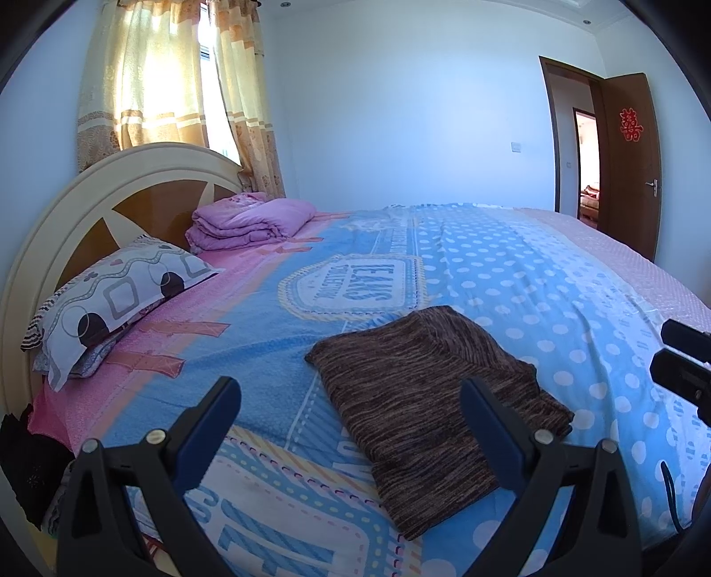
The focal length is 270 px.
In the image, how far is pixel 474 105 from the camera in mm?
1703

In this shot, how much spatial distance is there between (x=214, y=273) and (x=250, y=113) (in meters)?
1.294

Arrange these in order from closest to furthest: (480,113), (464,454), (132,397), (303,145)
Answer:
(464,454) → (132,397) → (480,113) → (303,145)

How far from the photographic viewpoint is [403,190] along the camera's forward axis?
221.4 centimetres

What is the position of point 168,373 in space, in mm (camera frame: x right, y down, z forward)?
(-274, 109, 342)

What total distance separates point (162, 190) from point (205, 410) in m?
1.177

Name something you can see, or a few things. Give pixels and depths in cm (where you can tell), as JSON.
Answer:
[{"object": "rounded headboard", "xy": [57, 222]}, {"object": "patterned pillow", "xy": [120, 302], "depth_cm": 44.4}, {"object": "blue dotted bedspread", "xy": [533, 284], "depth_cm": 48.3}, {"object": "brown striped knit garment", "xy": [426, 399], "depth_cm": 24.6}, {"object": "folded pink quilt", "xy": [253, 219], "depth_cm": 101.1}, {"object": "brown door", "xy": [631, 164]}]

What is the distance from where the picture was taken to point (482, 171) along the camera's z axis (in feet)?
6.471

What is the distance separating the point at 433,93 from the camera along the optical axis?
5.701 ft

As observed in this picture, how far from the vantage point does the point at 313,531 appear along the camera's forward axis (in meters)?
0.163

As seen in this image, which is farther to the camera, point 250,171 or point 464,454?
point 250,171

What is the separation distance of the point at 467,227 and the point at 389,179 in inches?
60.00

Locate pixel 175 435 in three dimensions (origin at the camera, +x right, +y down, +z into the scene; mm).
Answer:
(-52, 41, 64)

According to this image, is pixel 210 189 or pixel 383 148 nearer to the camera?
pixel 210 189

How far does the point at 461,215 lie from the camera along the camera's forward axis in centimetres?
113.9

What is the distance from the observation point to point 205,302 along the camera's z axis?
1.865 ft

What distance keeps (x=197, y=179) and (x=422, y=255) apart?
1091mm

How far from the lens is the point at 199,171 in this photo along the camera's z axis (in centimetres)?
106.3
